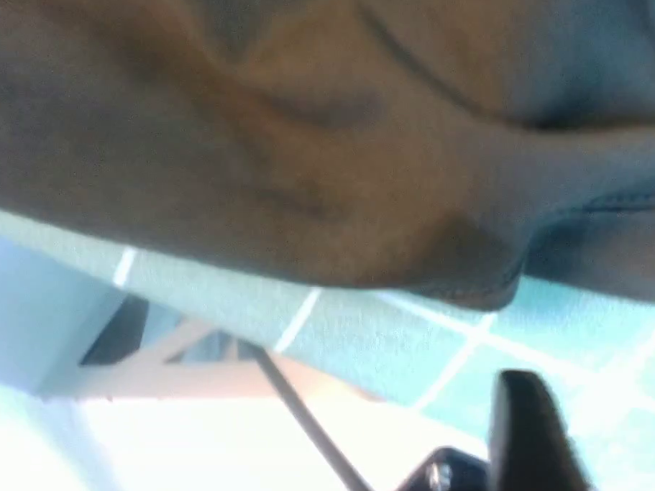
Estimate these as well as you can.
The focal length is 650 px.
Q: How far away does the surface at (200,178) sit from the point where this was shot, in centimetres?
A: I'd estimate 14.1 cm.
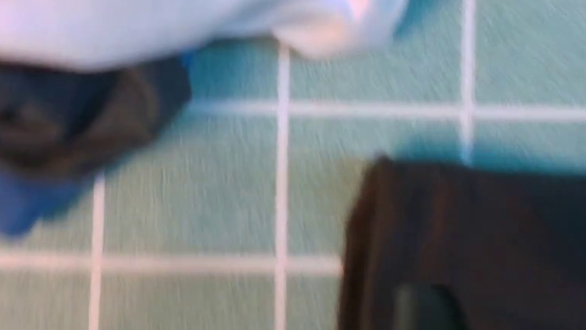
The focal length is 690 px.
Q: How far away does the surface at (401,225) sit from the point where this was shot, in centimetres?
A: I'd estimate 16.7 cm.
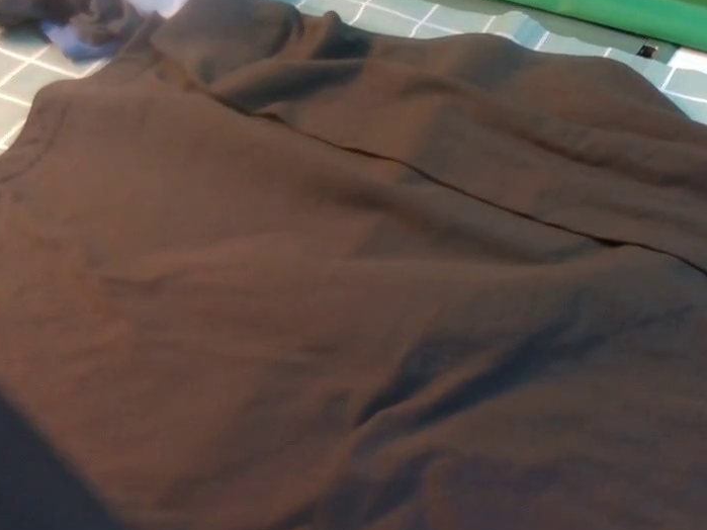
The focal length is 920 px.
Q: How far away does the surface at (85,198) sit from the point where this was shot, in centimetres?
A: I'd estimate 60.6 cm.
